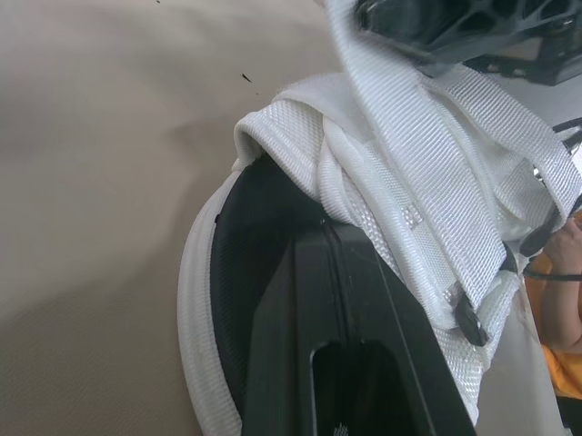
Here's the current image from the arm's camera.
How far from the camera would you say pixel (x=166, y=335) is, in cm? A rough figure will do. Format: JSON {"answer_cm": 9}
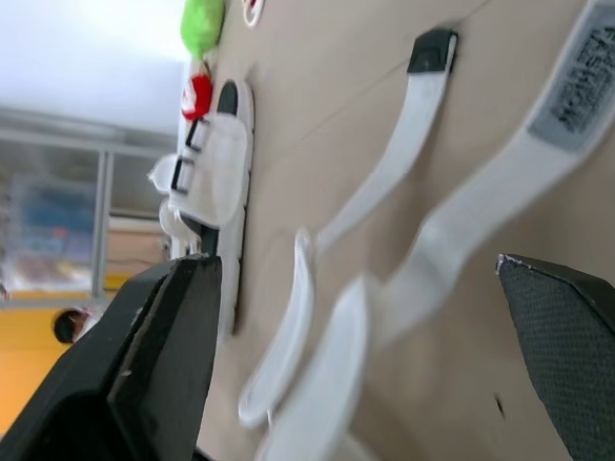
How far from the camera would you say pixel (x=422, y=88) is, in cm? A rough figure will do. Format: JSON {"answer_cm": 17}
